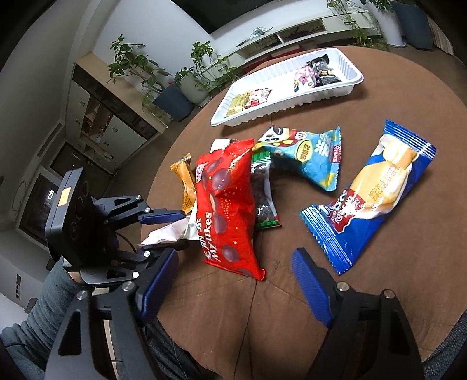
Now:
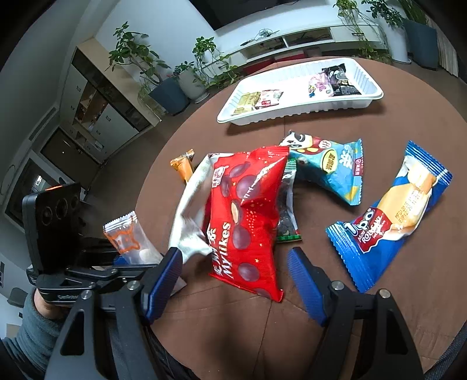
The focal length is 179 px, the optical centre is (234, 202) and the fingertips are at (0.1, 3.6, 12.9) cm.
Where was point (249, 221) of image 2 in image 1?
[223, 208]
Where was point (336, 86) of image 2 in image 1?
[317, 77]
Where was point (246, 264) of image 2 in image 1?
[227, 247]
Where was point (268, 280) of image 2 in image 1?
[248, 259]
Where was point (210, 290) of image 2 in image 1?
[205, 275]
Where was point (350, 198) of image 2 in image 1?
[327, 184]
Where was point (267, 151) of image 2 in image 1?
[236, 146]
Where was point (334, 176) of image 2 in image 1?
[309, 164]
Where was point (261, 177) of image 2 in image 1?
[230, 169]
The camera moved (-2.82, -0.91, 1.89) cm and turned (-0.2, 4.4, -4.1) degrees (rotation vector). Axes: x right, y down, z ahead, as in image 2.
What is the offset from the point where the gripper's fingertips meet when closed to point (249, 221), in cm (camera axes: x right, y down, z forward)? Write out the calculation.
Match in image 1: (223, 208)
Lens distortion: small
With the camera's turn undone = (223, 208) rotated by (0.2, -4.4, 4.1) degrees = (209, 206)
Parallax in x = 209 − 249 = -40 px
Pixels from centre = 209 − 234 = -25 px
Depth = (focal length × move right − pixels from centre × move ahead) / parallax = (179 × (-2.82) − (-25) × 1.89) / (-40) = (-504.78 − (-47.25)) / (-40) = -457.53 / (-40) = 11.4 cm
Right of the camera = (x − centre x) × depth / focal length = (249 − 234) × 11.4 / 179 = 1.0 cm
Down from the camera = (y − centre y) × depth / focal length = (221 − 202) × 11.4 / 179 = 1.2 cm
Offset = (right, down, depth) − fingertips = (1.0, 1.2, 11.4) − (0.1, 3.6, 12.9) = (0.9, -2.4, -1.5) cm
Is that point where the fingertips would close? no
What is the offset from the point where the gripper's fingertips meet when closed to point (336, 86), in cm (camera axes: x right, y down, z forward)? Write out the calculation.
Match in image 1: (317, 77)
Lens distortion: too large to triangulate
Depth ≈ 19.6 cm
Right of the camera ≈ 15.4 cm
Down from the camera ≈ -17.5 cm
Offset = (right, down, depth) − fingertips = (15.4, -17.5, 19.6) − (0.1, 3.6, 12.9) = (15.3, -21.1, 6.7) cm
Is that point where the fingertips would close? no
